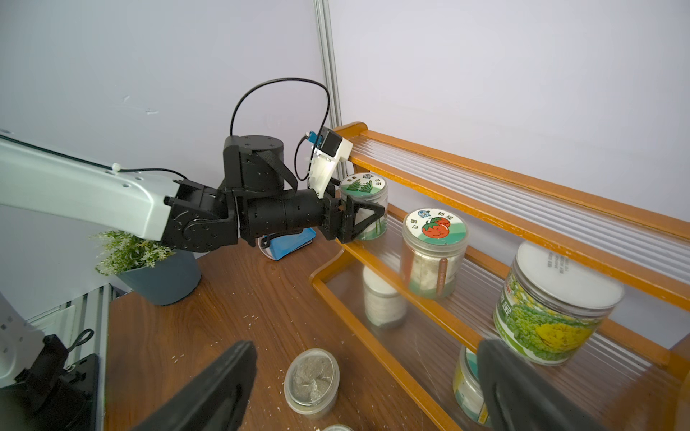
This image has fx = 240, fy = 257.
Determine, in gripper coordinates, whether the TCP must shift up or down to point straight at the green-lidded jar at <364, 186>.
Down
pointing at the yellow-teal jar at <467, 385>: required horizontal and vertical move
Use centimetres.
14.2 cm to the right, 23.3 cm down
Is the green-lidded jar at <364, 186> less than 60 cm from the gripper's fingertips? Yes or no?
Yes
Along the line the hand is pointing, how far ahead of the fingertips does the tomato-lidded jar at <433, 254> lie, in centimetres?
18.7 cm
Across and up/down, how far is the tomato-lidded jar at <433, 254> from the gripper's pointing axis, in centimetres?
9.5 cm to the right, 8.5 cm down
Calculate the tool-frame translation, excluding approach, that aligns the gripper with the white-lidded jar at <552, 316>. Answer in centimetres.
18.0 cm to the right, 8.9 cm down
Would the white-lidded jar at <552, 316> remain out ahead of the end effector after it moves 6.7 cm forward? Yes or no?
Yes
